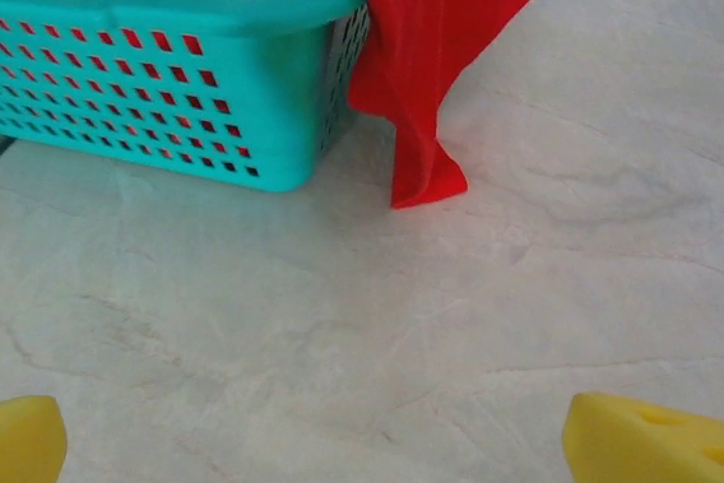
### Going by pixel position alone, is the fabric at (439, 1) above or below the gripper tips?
above

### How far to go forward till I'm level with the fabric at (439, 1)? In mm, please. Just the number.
92

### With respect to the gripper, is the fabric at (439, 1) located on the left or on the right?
right

